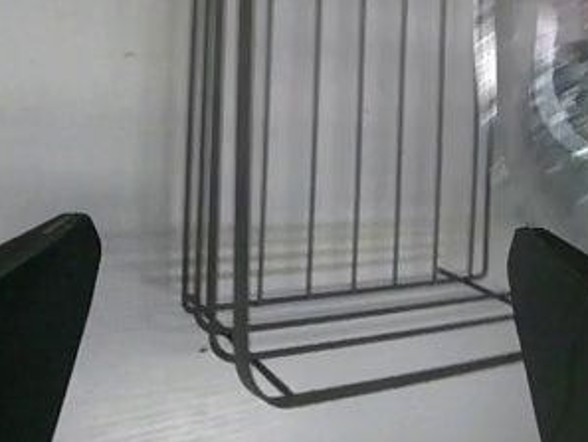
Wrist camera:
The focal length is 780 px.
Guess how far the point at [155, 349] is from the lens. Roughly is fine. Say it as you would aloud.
Three hundred ninety-seven millimetres
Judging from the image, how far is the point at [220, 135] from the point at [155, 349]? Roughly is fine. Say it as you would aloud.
One hundred twelve millimetres
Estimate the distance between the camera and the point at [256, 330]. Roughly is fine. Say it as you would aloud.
Four hundred twenty-two millimetres
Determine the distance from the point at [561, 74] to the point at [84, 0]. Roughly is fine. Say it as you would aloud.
Two hundred forty-five millimetres
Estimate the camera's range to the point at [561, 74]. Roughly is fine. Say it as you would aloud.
One hundred eighty-six millimetres
